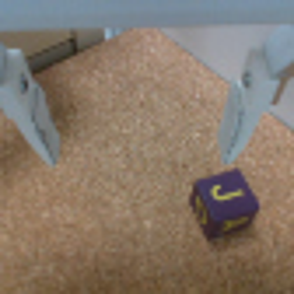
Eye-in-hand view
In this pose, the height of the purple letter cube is 0.04 m.
